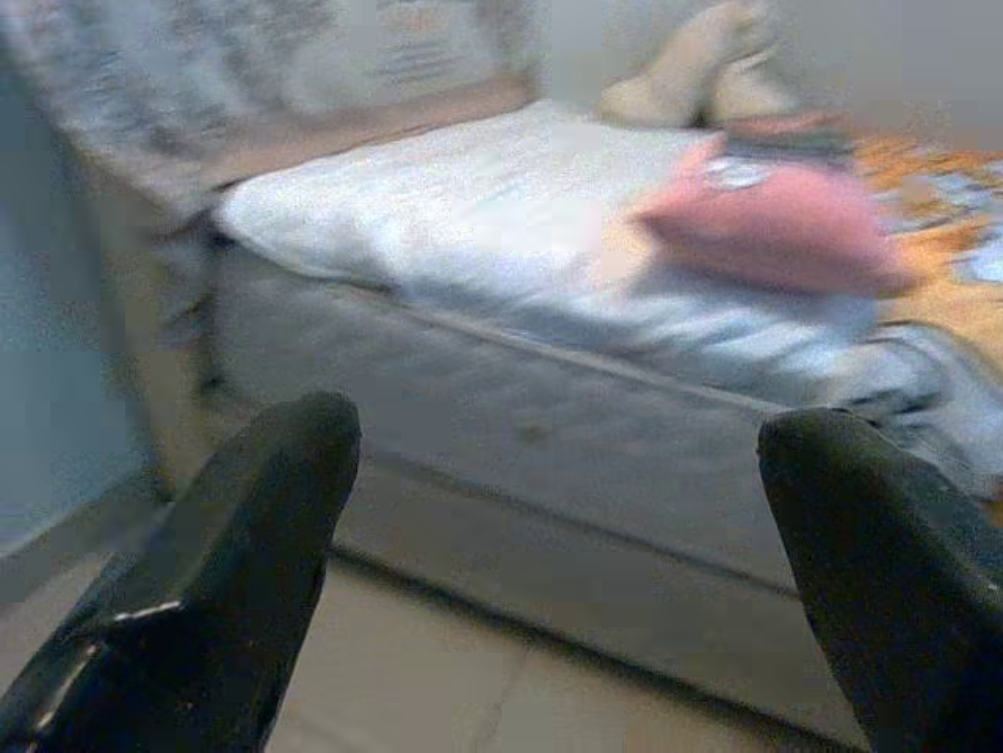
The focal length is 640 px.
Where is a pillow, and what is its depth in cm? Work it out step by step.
Position in the image: (792, 226)
Edge pixels: (663, 192), (899, 251)
Size in the image = √((899 - 663)² + (251 - 192)²) = 243 px
Physical size ≈ 23.9 cm
Distance = focal length · physical size / size in the image = 640 · 23.9 / 243 = 62.9 cm
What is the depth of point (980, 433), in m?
0.59
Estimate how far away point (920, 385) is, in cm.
61.0
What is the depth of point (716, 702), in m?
0.88
